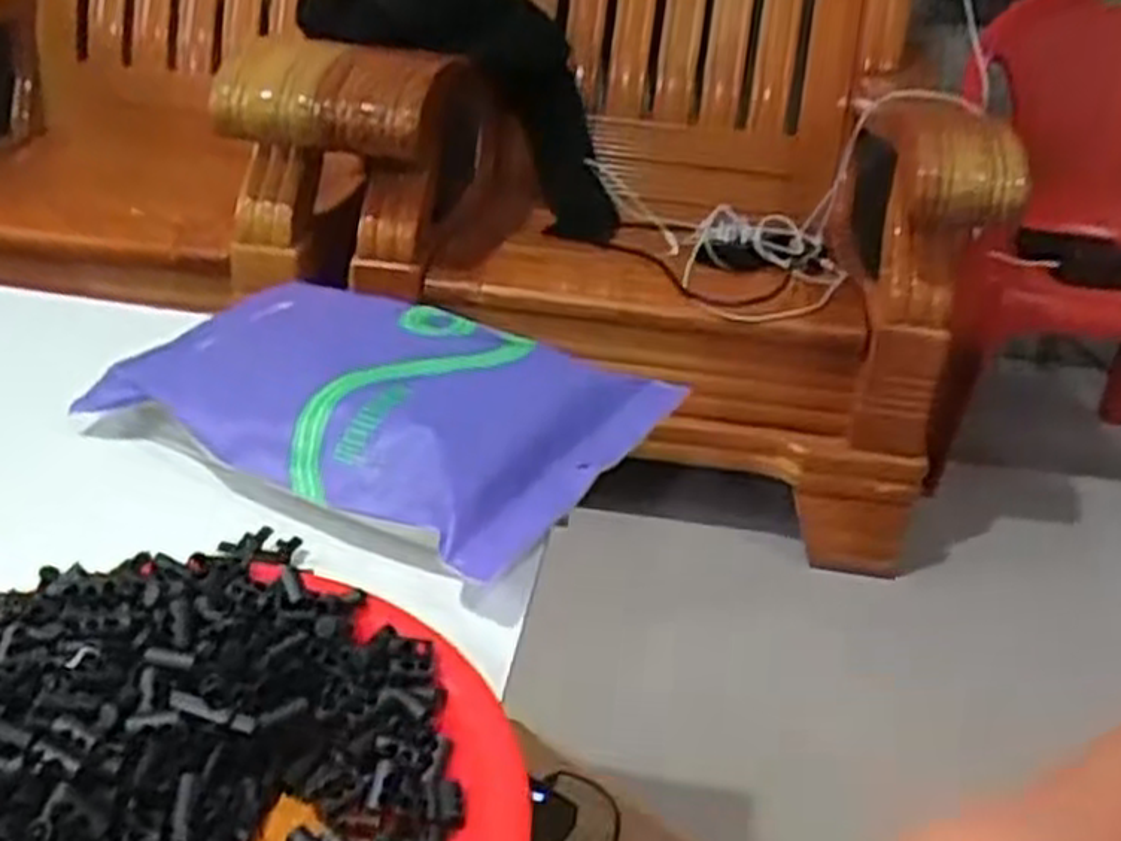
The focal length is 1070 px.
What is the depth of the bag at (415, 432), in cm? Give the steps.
Edge pixels: (71, 412), (686, 389)
Actual span: about 34.8 cm
Apparent span = sqrt((686 - 71)^2 + (412 - 389)^2) = 615 px
Depth = focal length * actual span / apparent span = 1070 * 34.8 / 615 = 60.5 cm
